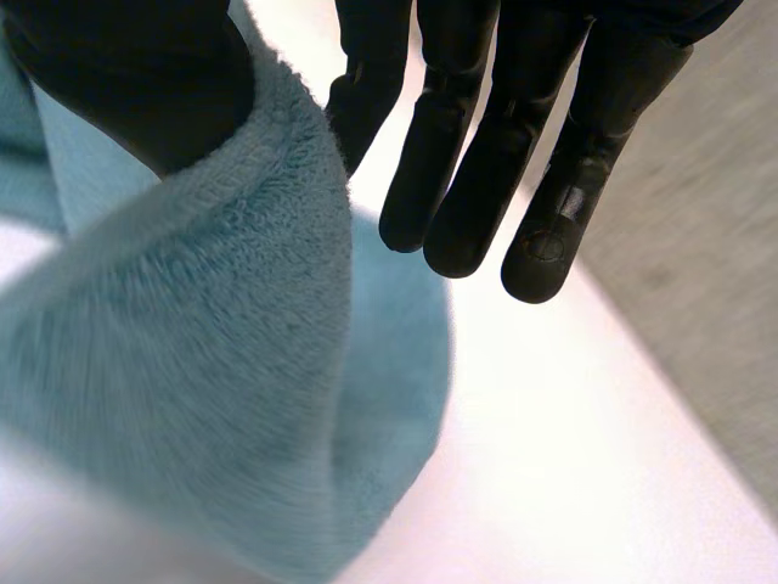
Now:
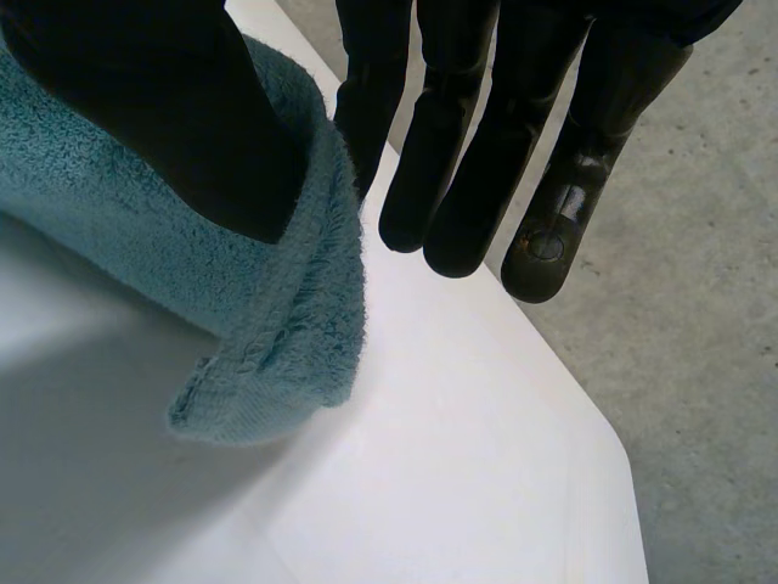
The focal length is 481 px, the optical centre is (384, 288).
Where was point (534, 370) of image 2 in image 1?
[721, 529]
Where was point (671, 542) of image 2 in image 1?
out of view
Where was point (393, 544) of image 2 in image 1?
out of view
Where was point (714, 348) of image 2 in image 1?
out of view
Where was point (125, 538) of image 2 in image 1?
out of view
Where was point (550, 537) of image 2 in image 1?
out of view
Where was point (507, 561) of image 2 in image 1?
out of view
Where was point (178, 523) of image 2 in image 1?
out of view
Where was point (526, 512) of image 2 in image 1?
out of view
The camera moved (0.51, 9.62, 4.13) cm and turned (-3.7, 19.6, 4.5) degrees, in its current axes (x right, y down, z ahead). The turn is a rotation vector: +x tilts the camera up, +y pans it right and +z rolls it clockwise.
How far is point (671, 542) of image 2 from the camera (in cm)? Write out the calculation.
In image 1: out of view, so can't triangulate
Estimated depth ≈ 67.2 cm
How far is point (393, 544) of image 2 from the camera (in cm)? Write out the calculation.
In image 1: out of view, so can't triangulate
Estimated depth ≈ 22.4 cm
